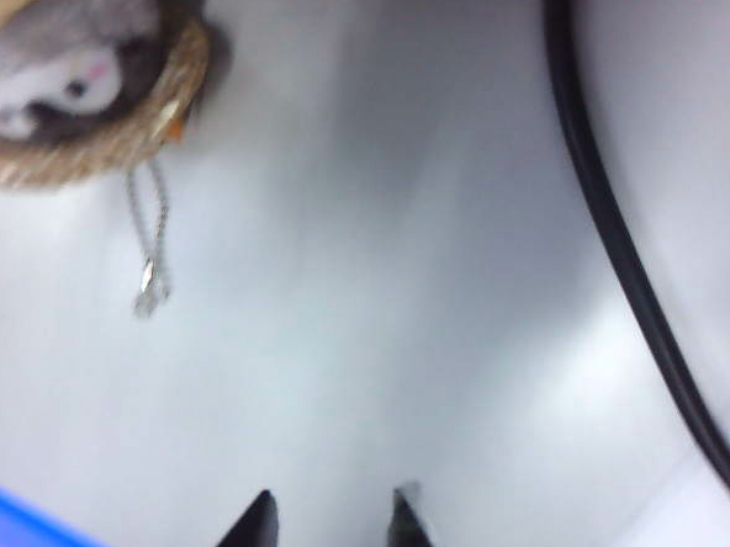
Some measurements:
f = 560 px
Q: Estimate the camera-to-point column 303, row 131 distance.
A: 17.8 centimeters
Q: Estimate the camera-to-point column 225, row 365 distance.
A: 20.9 centimeters
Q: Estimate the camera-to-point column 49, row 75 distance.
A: 14.0 centimeters
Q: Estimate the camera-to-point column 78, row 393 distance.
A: 23.5 centimeters
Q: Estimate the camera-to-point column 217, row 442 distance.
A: 21.9 centimeters
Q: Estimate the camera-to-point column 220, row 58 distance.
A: 18.1 centimeters
